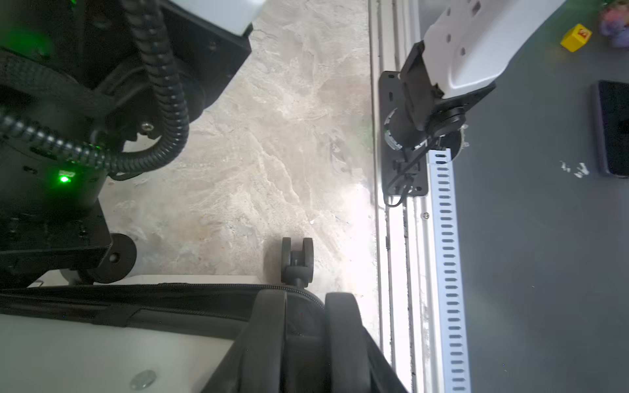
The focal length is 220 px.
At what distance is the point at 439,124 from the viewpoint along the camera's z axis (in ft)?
0.783

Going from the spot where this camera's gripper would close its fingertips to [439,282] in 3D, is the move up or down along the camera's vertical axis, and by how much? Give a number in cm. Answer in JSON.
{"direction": "down", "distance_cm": 6.8}

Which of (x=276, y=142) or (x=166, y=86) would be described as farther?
(x=276, y=142)

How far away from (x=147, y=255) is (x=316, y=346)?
32.9 centimetres

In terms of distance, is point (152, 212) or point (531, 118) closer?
point (152, 212)

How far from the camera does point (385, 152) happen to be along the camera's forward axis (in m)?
0.357

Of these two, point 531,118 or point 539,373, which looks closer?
point 539,373

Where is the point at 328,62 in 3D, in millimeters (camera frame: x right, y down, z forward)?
(34, -226, 381)

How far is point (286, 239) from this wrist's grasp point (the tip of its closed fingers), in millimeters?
221

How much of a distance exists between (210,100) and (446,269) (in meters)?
0.383

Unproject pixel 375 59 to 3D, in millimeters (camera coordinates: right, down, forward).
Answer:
(118, -235, 389)

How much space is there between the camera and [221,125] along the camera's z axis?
13.57 inches

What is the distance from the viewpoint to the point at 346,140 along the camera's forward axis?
36.3 centimetres

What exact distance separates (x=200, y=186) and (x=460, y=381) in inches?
18.55

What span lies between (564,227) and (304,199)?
443 mm

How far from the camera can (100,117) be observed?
117 mm

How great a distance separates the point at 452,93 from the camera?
0.217 metres

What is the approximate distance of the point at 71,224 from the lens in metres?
0.162

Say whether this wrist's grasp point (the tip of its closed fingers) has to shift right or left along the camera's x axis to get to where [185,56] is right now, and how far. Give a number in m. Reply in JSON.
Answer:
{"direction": "left", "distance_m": 0.059}

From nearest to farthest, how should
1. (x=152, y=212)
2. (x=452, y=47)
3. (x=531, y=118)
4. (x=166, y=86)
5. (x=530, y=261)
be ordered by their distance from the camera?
1. (x=166, y=86)
2. (x=452, y=47)
3. (x=152, y=212)
4. (x=530, y=261)
5. (x=531, y=118)

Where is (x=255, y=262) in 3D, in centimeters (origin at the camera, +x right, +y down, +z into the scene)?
(-7.8, 8.3, 32.0)

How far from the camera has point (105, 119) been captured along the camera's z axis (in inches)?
4.76

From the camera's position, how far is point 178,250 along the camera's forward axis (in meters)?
0.312

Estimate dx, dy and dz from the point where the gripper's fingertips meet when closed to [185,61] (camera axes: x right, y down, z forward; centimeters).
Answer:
(-6.0, -11.4, 1.2)

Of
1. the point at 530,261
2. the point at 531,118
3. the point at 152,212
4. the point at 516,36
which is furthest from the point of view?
the point at 531,118

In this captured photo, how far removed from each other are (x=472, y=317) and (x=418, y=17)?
496mm
